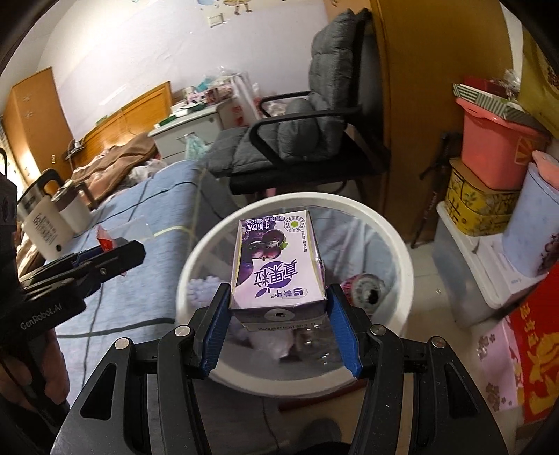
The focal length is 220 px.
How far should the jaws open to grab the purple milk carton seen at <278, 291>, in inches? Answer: 2.0 inches
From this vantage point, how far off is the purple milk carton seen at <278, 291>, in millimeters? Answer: 109 millimeters
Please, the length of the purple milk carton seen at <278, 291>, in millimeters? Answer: 75 millimeters
